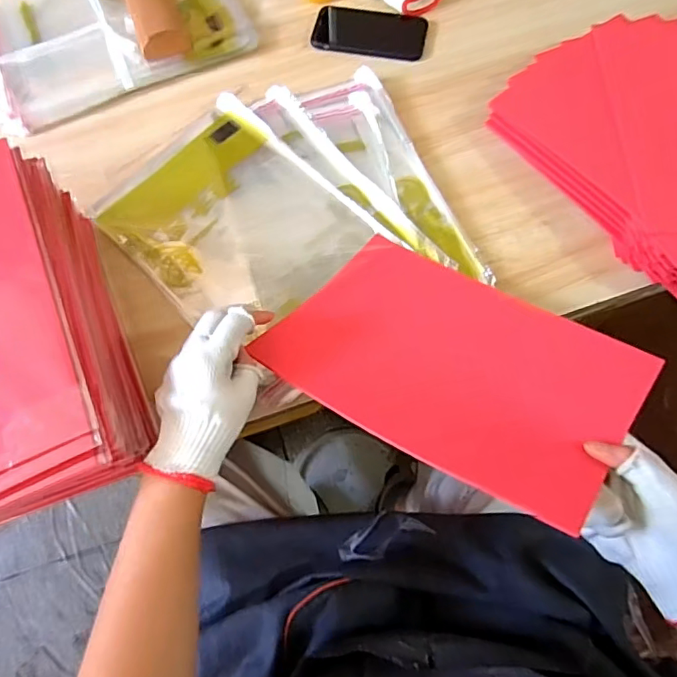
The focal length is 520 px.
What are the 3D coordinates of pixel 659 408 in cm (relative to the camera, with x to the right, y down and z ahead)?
(63.0, 13.6, 104.2)

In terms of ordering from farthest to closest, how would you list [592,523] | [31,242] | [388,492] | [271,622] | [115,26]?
[388,492]
[115,26]
[271,622]
[31,242]
[592,523]

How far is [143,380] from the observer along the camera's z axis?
20.46 inches

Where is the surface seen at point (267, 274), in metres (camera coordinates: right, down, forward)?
(-0.079, -0.071, 0.564)

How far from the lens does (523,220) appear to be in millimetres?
583

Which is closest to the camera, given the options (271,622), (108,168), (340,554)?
(271,622)

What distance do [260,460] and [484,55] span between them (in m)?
0.596

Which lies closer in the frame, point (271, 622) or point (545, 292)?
point (271, 622)

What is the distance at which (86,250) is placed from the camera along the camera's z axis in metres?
0.528

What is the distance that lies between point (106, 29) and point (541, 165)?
0.593 metres

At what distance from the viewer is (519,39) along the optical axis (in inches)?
25.89

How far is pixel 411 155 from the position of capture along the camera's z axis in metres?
0.594

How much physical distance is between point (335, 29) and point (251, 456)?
0.625 meters

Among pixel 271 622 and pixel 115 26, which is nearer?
pixel 271 622

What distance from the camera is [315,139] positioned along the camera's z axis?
1.966 ft

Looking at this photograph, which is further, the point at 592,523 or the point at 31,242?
the point at 31,242

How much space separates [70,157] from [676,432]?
1.122 metres

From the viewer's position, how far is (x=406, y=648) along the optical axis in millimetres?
424

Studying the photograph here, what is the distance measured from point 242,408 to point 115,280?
0.801 ft

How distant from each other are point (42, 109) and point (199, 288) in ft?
1.061

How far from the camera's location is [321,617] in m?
0.486

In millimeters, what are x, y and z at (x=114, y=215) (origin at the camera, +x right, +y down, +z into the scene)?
(-258, -141, 581)

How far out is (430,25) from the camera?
682mm
